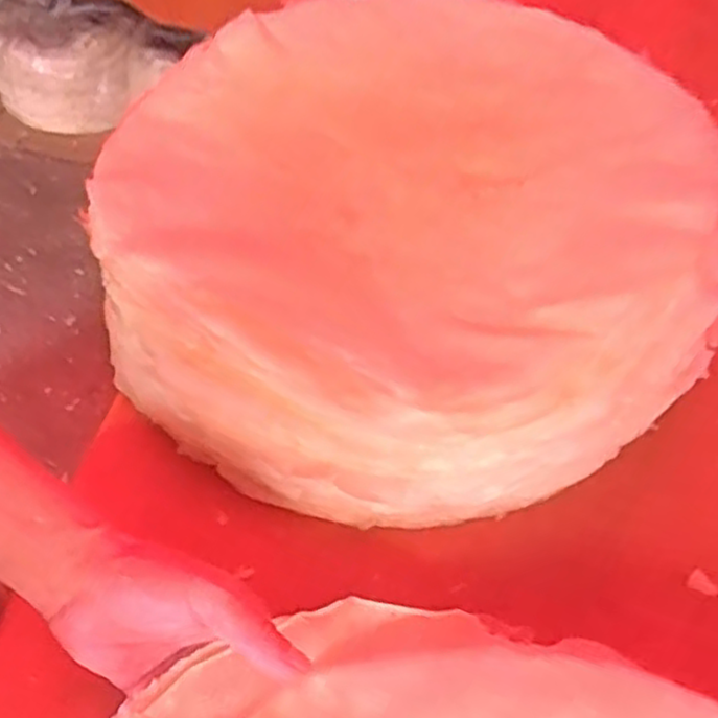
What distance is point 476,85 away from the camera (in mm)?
580

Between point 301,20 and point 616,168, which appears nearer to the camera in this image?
point 616,168

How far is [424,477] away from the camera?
439mm

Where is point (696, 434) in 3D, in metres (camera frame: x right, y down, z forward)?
(0.197, 0.051, 0.515)

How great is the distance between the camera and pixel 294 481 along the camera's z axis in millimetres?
441

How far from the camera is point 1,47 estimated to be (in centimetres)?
173.4

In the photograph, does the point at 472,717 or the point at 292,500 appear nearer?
the point at 472,717

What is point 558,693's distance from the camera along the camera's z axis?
0.364 metres

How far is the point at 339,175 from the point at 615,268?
0.590 feet

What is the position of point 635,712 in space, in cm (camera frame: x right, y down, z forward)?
(12.4, 16.1, 35.8)

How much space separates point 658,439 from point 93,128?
1.549 m

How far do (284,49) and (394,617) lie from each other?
41.3 centimetres

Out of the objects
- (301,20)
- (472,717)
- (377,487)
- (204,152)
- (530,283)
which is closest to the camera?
(472,717)

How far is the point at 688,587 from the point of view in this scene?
452 mm

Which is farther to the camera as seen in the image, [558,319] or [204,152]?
[204,152]

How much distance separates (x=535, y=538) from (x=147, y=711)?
0.242 metres

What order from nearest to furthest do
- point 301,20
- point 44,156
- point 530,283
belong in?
1. point 530,283
2. point 301,20
3. point 44,156

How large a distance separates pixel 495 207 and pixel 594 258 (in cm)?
7.4

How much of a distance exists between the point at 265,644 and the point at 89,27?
1.599 meters

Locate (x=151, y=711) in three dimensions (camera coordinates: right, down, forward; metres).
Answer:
(-0.098, 0.169, 0.342)

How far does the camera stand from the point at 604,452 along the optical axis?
46.9 cm

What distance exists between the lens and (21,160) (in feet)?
5.646

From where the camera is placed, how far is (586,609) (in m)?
0.435
